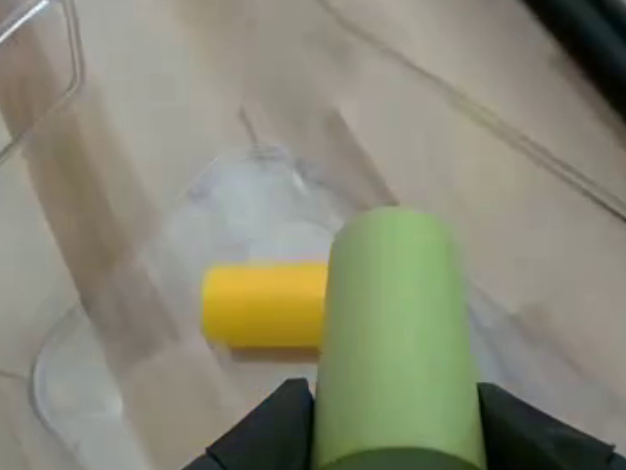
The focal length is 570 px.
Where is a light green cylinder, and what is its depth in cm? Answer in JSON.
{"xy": [393, 369], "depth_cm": 9.0}
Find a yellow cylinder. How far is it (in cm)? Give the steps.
Location: (263, 306)
Opposite edges: (263, 262), (263, 348)
Size in pixels = 348 - 262 = 86 px
True size ≈ 3.1 cm
Distance = focal length × true size / size in pixels = 570 × 3.1 / 86 = 20.5 cm
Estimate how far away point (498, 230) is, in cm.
23.0
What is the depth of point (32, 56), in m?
0.275
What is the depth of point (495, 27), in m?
0.259
